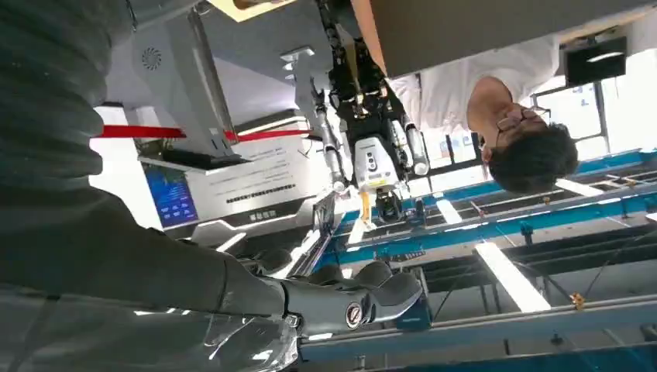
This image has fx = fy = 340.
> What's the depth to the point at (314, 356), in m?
Approx. 2.85 meters
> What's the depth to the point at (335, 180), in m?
Approx. 2.57 meters
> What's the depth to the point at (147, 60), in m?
Approx. 1.44 meters
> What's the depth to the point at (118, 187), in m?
Approx. 3.65 meters
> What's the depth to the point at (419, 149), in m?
Approx. 2.35 meters
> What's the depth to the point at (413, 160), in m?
Approx. 2.37 meters
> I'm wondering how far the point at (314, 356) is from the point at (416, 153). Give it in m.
Approx. 1.90 meters
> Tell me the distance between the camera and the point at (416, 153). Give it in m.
Approx. 2.36 meters
